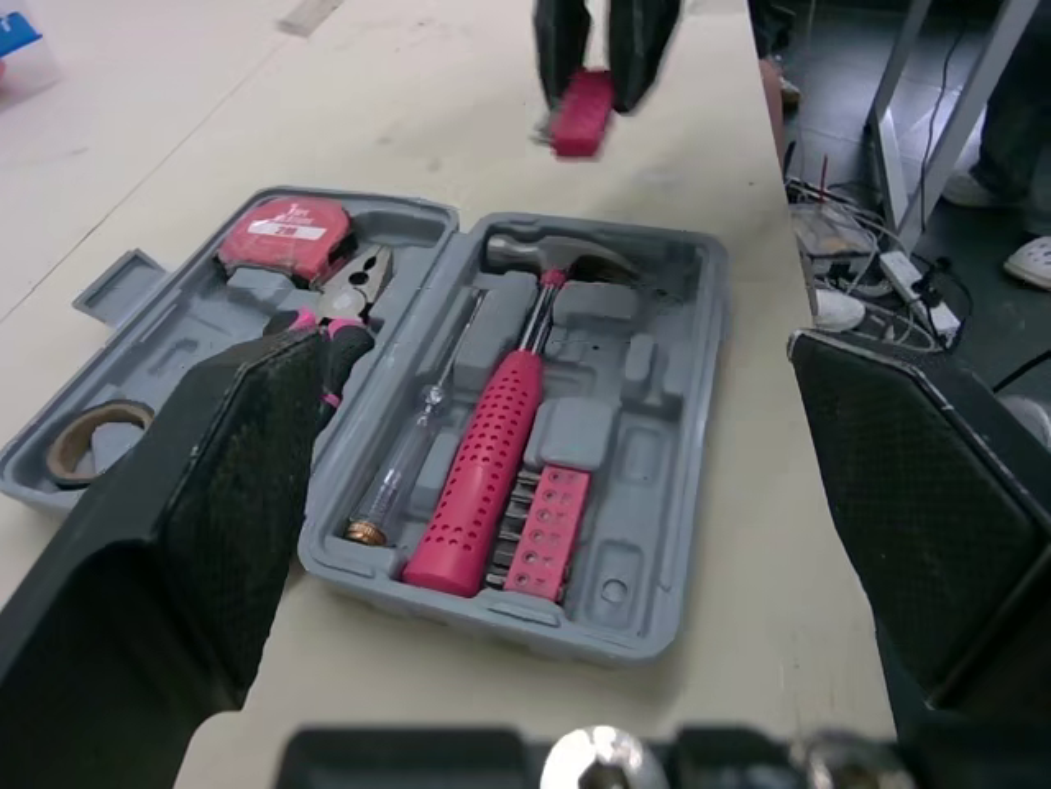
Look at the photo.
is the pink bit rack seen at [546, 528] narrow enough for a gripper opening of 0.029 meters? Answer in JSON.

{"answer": true}

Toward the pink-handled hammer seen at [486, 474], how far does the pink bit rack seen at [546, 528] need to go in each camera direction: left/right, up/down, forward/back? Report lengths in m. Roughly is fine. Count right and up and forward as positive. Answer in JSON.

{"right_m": -0.02, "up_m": 0.02, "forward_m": 0.01}

